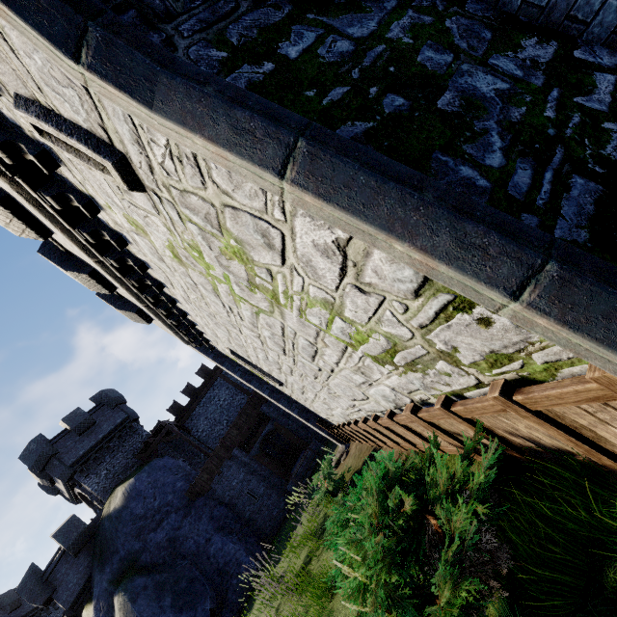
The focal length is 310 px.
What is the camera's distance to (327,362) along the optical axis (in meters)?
5.34

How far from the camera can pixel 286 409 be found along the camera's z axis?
13.2 metres

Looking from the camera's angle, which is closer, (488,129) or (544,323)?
(544,323)

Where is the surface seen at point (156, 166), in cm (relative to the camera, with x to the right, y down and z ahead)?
(-142, -133, 288)

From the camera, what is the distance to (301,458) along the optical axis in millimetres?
19734

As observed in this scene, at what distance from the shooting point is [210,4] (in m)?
2.33

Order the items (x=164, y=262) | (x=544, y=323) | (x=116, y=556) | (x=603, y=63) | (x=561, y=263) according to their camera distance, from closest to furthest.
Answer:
(x=561, y=263) < (x=544, y=323) < (x=603, y=63) < (x=164, y=262) < (x=116, y=556)

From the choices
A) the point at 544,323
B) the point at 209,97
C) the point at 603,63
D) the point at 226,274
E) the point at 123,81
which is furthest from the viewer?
the point at 226,274

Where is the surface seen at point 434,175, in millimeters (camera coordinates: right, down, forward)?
(769, -810, 1886)

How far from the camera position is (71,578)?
18.6 metres

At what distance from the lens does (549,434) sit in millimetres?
2646

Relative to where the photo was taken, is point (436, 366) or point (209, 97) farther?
point (436, 366)

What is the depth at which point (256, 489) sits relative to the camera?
18.9 meters

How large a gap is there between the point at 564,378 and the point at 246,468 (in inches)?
806

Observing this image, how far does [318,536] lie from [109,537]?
16.6 m

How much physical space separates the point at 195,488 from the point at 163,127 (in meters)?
21.6

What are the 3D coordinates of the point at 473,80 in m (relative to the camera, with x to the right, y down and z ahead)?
(1.22, -1.68, 2.27)

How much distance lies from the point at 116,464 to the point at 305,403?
19159 millimetres

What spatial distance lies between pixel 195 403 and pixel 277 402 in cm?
1681

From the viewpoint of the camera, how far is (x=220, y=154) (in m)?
1.84

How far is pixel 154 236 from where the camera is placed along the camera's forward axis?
16.0 ft

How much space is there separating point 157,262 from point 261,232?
14.3 ft

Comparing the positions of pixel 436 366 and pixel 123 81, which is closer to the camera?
pixel 123 81
